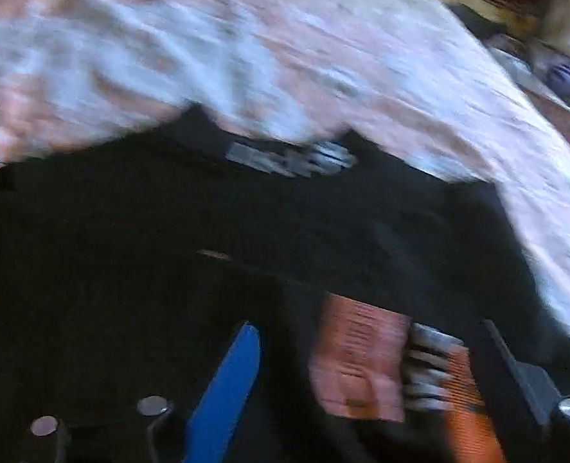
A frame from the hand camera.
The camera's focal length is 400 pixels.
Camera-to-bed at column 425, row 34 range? about 61.6 cm
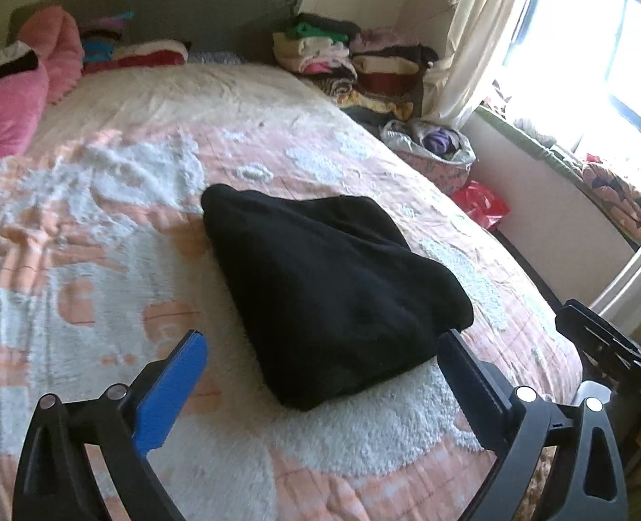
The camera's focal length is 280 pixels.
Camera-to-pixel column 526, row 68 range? about 128.5 cm
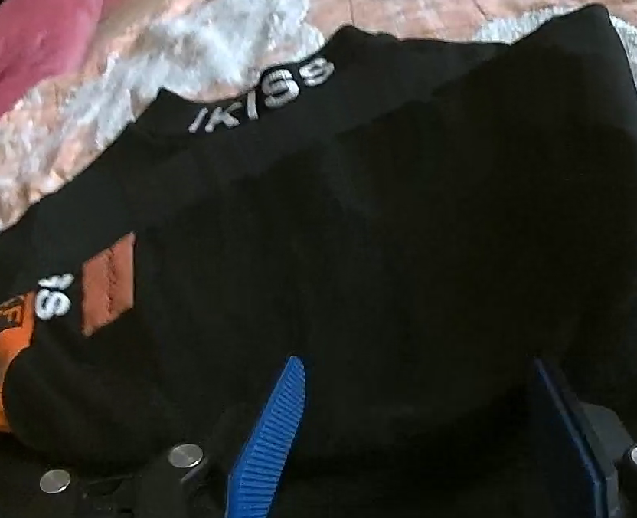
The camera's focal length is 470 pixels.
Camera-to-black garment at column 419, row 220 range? about 16.4 cm
